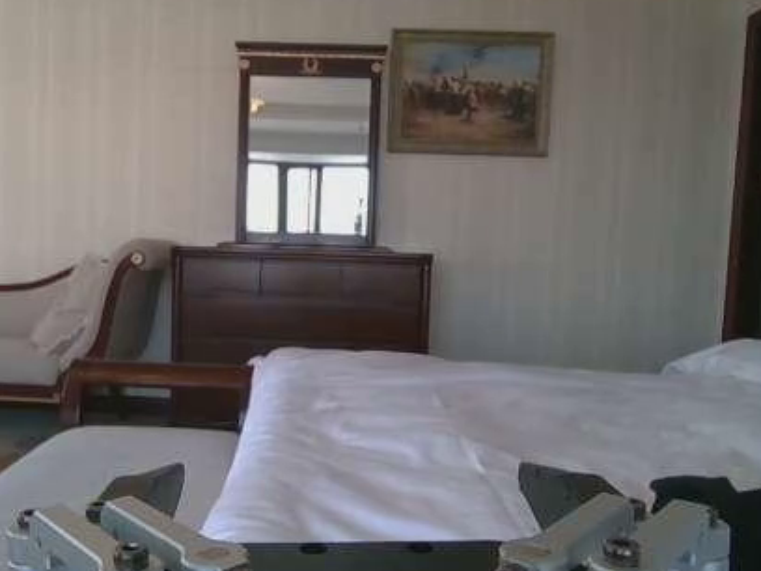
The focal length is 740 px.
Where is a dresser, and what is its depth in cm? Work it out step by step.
Position in the image: (245, 299)
Endpoints: (174, 304), (428, 304)
Size in the image = 428 - 174 = 254 px
Physical size ≈ 110.9 cm
Distance = focal length × physical size / size in the image = 740 × 110.9 / 254 = 323.1 cm
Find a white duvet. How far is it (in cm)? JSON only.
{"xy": [360, 445], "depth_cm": 100.0}
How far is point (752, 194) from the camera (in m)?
3.470
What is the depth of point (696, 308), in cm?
365.6
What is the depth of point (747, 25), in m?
3.491
